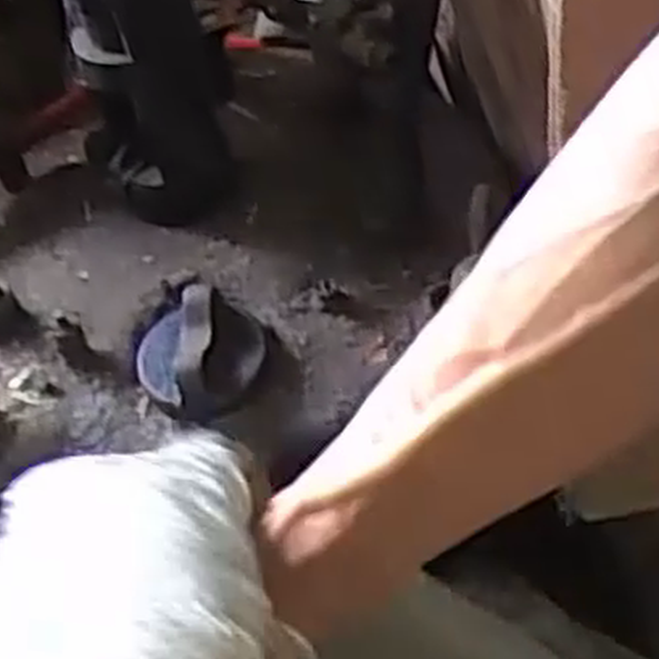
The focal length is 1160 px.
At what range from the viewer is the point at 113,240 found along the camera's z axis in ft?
1.95

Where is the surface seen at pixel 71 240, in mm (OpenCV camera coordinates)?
(-131, -46, 598)

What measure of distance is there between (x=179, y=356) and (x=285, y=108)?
0.647 ft

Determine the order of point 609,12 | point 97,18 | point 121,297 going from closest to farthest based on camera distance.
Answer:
point 609,12 < point 97,18 < point 121,297

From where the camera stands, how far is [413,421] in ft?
1.07

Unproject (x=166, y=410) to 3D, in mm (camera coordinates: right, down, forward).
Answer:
(-73, 36, 526)

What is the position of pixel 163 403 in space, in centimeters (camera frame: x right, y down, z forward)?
(-7.4, 3.3, 52.6)

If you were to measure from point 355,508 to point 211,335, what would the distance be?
0.20m

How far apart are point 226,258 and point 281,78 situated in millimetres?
162

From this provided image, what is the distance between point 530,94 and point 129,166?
0.669ft

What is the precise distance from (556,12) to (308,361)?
217mm

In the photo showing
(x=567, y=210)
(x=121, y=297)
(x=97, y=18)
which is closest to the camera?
(x=567, y=210)

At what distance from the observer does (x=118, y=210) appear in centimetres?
60.4

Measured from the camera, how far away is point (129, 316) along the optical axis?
564 mm

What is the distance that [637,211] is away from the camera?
0.906 feet

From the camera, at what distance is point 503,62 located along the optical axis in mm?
581

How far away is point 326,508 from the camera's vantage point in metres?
0.35

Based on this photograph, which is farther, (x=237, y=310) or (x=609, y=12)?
(x=237, y=310)

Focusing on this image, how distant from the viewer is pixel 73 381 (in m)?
0.55

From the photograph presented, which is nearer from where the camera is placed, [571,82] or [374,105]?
[571,82]

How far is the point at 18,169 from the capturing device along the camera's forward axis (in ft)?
2.15

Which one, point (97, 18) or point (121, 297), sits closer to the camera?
point (97, 18)

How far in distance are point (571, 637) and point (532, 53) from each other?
0.977ft
